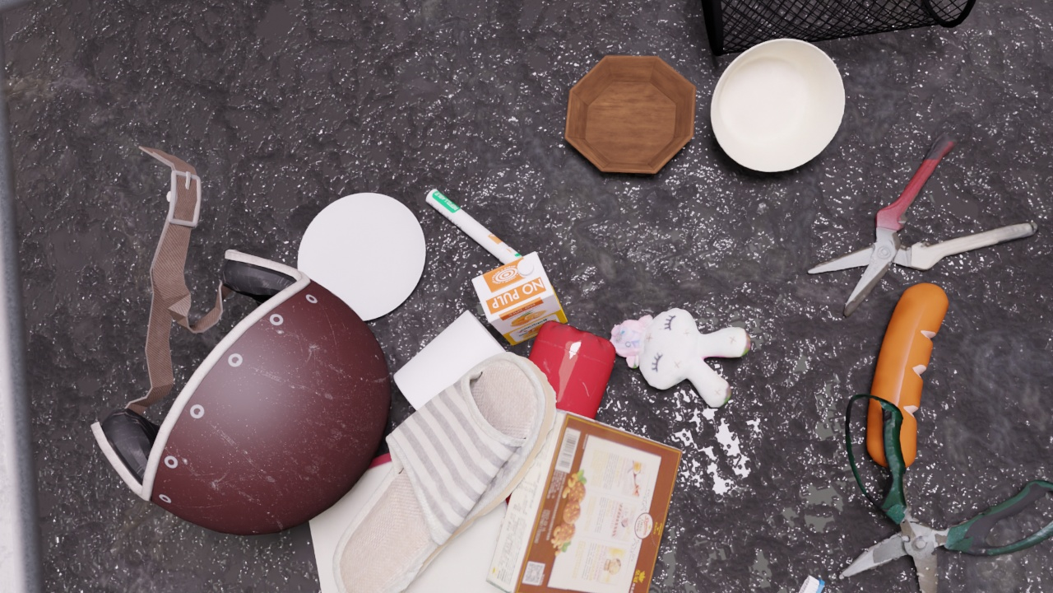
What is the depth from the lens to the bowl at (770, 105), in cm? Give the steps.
Edges: (710, 105), (844, 105)
Real size across the view ≈ 12.3 cm
Size in the image = 844 - 710 = 134 px
Focal length ≈ 750 px
Distance from the camera = focal length · real size / size in the image = 750 · 12.3 / 134 = 68.8 cm
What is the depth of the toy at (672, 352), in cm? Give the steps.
Edges: (611, 342), (727, 382)
Real size across the view ≈ 11.1 cm
Size in the image = √((727 - 611)² + (382 - 342)²) = 123 px
Distance from the camera = focal length · real size / size in the image = 750 · 11.1 / 123 = 67.7 cm
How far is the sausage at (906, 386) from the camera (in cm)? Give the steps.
Edges: (923, 283), (883, 466)
Real size across the view ≈ 16.1 cm
Size in the image = √((923 - 883)² + (466 - 283)²) = 187 px
Distance from the camera = focal length · real size / size in the image = 750 · 16.1 / 187 = 64.6 cm
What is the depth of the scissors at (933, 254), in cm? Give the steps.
Edges: (809, 273), (948, 138)
Real size across the view ≈ 17.6 cm
Size in the image = √((948 - 809)² + (273 - 138)²) = 194 px
Distance from the camera = focal length · real size / size in the image = 750 · 17.6 / 194 = 68.0 cm
